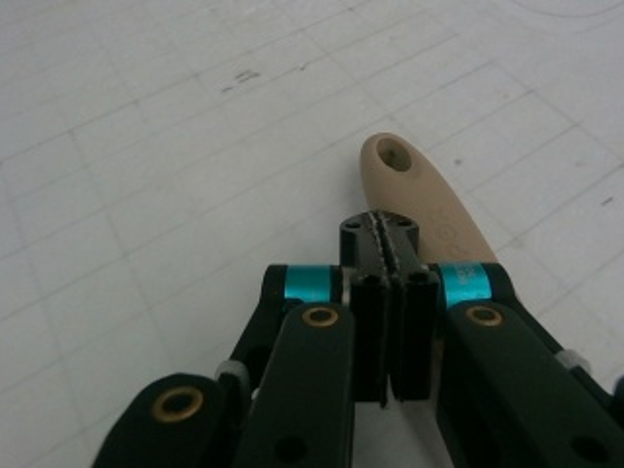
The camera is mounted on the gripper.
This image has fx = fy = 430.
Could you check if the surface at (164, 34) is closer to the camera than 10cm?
No.
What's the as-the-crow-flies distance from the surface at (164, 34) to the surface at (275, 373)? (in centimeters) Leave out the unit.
16.5
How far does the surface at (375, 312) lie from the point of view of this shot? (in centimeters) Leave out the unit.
7.0
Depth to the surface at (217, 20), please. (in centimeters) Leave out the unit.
17.7
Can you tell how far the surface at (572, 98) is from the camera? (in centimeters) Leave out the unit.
14.2
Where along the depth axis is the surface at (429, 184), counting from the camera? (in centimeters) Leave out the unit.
9.9
